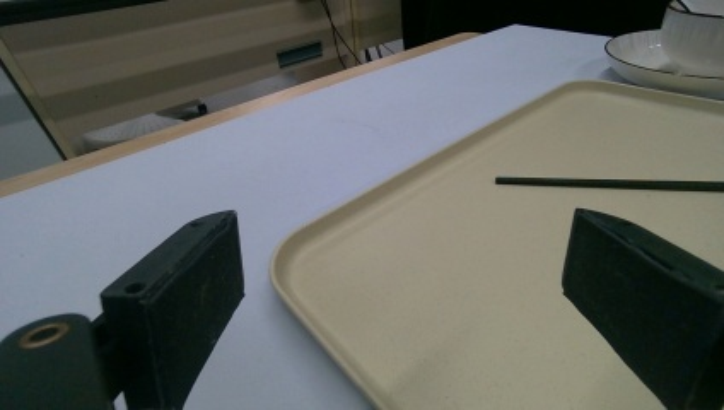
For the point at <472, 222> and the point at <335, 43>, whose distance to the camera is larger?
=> point at <335, 43>
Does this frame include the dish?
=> Yes
